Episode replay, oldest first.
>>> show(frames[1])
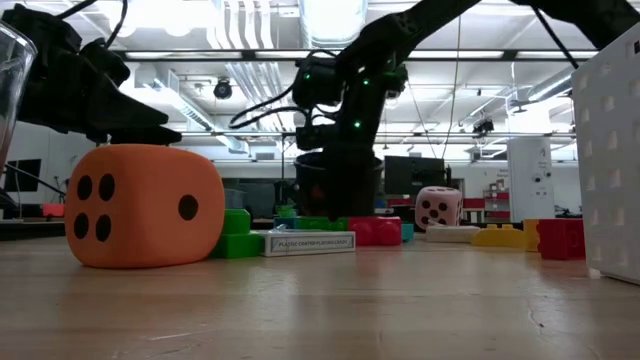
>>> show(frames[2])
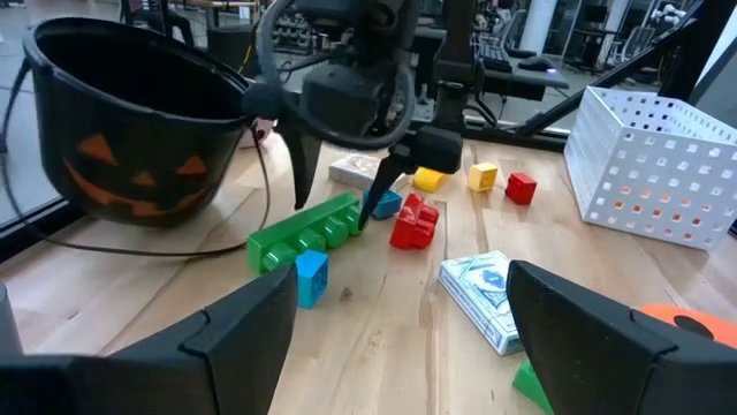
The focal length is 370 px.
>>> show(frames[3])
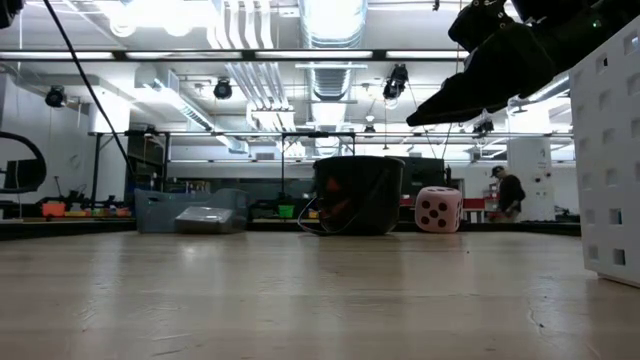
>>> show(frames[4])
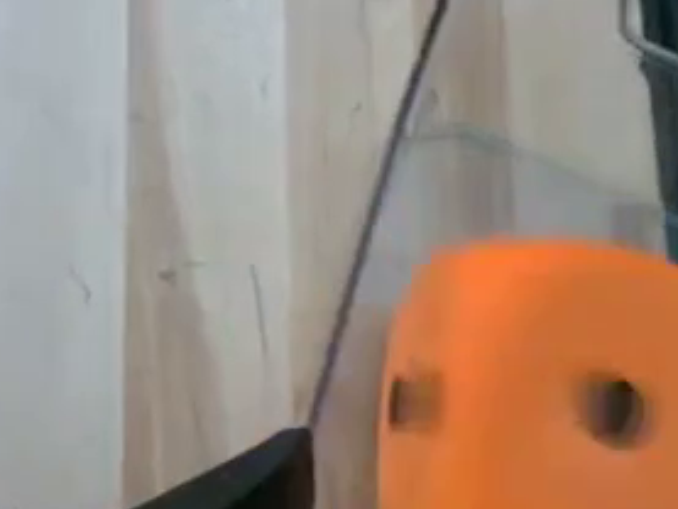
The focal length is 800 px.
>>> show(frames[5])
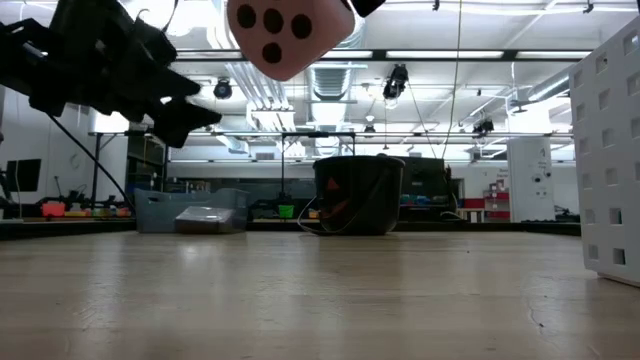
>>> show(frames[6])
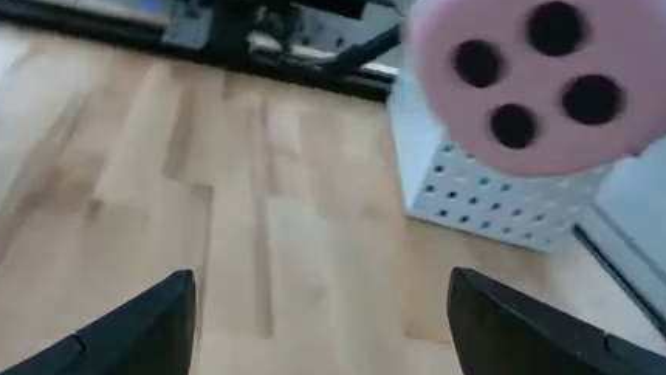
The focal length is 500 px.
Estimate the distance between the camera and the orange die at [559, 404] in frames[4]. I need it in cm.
17.2
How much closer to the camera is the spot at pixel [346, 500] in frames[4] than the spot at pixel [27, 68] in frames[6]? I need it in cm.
24.5
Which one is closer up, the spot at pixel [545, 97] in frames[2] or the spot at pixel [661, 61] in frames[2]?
spot at pixel [661, 61] in frames[2]
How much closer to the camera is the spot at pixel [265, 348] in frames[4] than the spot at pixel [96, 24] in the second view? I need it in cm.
7.9
